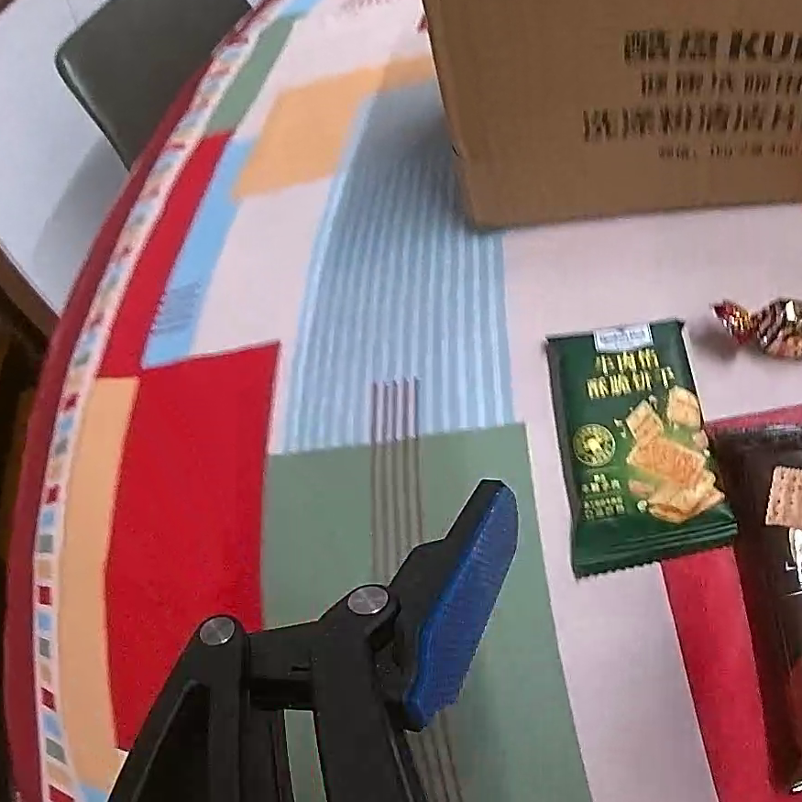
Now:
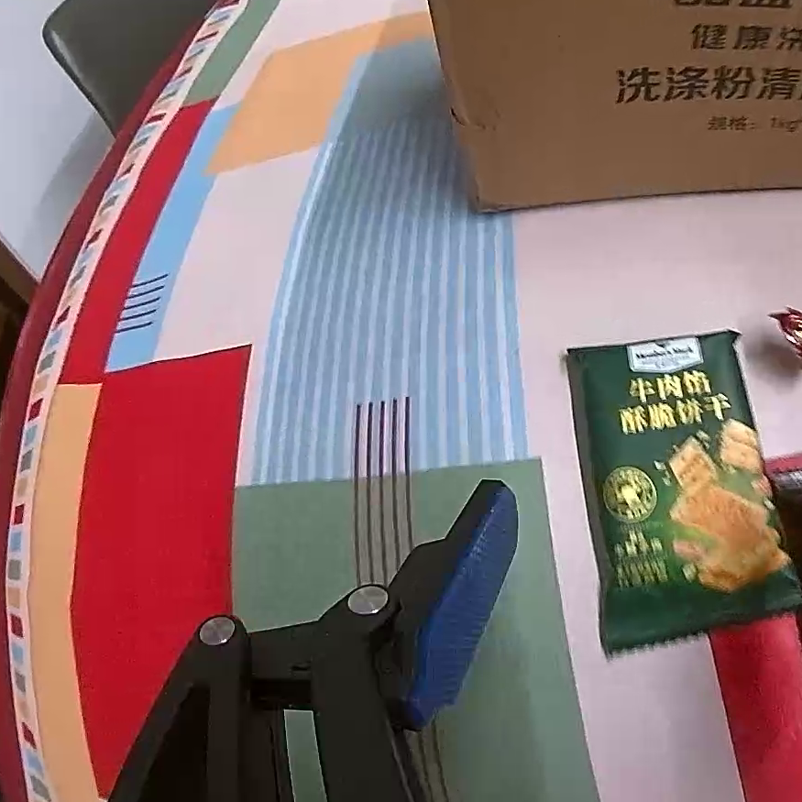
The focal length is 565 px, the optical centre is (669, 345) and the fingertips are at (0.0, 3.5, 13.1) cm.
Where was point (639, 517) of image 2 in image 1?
[601, 462]
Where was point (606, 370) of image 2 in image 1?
[576, 352]
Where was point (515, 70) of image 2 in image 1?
[503, 116]
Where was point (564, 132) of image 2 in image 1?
[542, 164]
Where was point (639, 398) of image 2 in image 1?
[602, 371]
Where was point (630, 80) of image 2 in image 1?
[593, 121]
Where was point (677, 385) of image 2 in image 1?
[633, 360]
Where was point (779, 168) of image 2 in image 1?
[720, 188]
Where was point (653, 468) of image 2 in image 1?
[613, 425]
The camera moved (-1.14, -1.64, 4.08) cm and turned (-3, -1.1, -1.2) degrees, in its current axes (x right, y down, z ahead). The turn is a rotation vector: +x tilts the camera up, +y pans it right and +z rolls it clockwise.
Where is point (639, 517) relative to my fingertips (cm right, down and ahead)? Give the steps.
In image 1: (601, 462)
Lens distortion: small
Without the rotation = (601, 462) rotated by (3, 1.1, 1.2) degrees = (610, 430)
Parallax in y = 430 − 517 = -87 px
Pixels from centre = 430 − 345 = 85 px
Depth = (focal length × move down − pixels from centre × move ahead) ÷ parallax = (565 × (-1.64) − 85 × 4.08) ÷ (-87) = (-926.6 − 346.8) ÷ (-87) = -1273.4 ÷ (-87) = 14.6 cm
Right of the camera ≈ -0.8 cm
Down from the camera ≈ 4.6 cm
Offset = (right, down, depth) − fingertips = (-0.8, 4.6, 14.6) − (0.0, 3.5, 13.1) = (-0.8, 1.1, 1.5) cm
If I closed now, would that point be between the fingertips? maybe
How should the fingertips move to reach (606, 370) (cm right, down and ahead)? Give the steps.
In image 1: (576, 352)
Lens distortion: small
Without the rotation = (576, 352) rotated by (3, 1.1, 1.2) degrees = (587, 321)
Parallax in y = 321 − 370 = -49 px
Pixels from centre = 321 − 345 = -24 px
Depth = (focal length × move down − pixels from centre × move ahead) ÷ parallax = (565 × (-1.64) − (-24) × 4.08) ÷ (-49) = (-926.6 − (-97.92)) ÷ (-49) = -828.68 ÷ (-49) = 16.9 cm
Right of the camera = (x − centre x) × depth ÷ focal length = (606 − 669) × 16.9 ÷ 565 = -1.9 cm
Down from the camera = (y − centre y) × depth ÷ focal length = (370 − 345) × 16.9 ÷ 565 = 0.7 cm
Offset = (right, down, depth) − fingertips = (-1.9, 0.7, 16.9) − (0.0, 3.5, 13.1) = (-1.9, -2.8, 3.8) cm
If I closed now, would that point be between the fingertips? no
